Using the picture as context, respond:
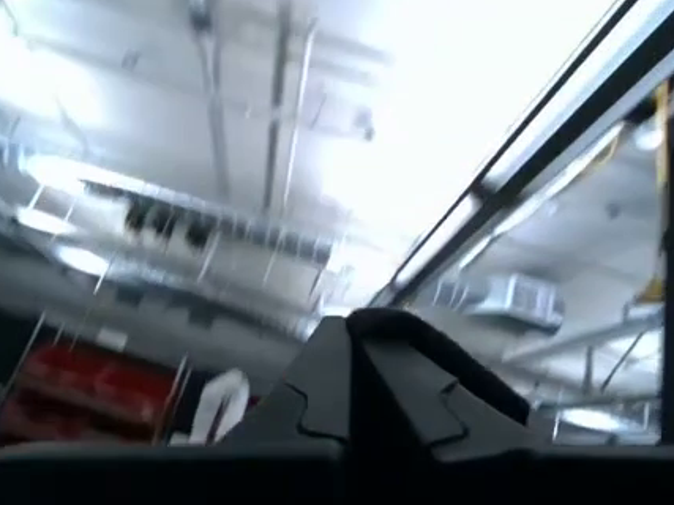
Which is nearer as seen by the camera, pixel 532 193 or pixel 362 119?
pixel 532 193

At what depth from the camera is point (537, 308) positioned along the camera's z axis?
3.795 m

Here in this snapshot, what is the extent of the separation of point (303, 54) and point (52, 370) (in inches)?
116.48

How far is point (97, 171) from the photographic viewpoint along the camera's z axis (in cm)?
393.6

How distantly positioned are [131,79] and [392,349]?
11.174ft

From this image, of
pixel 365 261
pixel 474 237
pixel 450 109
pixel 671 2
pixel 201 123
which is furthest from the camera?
pixel 365 261

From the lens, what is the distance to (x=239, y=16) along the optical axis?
2456mm

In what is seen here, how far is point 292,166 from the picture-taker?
346.5 cm

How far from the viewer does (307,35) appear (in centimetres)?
245.5

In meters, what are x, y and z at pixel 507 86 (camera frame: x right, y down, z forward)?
(0.800, -0.784, 2.446)

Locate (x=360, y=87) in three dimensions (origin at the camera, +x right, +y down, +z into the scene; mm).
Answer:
(120, -863, 2687)

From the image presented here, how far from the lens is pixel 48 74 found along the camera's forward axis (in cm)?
321.0

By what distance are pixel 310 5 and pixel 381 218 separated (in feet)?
5.701

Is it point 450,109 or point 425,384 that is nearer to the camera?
point 425,384

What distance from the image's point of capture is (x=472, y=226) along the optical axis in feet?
6.577

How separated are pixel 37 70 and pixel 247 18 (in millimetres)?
1692

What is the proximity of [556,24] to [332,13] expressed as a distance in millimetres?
945

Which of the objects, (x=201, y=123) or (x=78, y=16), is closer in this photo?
(x=78, y=16)

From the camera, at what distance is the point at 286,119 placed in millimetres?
3038

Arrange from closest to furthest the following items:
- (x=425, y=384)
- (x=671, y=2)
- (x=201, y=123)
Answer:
(x=425, y=384) < (x=671, y=2) < (x=201, y=123)

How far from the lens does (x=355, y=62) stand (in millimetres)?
2538

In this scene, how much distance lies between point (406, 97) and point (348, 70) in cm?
33.3

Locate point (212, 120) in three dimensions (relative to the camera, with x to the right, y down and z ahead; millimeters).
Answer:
(-802, -843, 3239)
